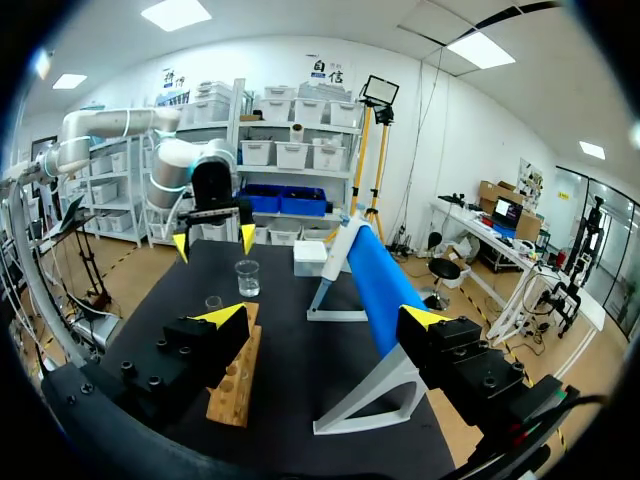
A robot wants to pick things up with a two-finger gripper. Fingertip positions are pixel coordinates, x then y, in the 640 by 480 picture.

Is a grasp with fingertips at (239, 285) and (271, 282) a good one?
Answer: No

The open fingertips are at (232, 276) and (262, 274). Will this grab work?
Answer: Yes

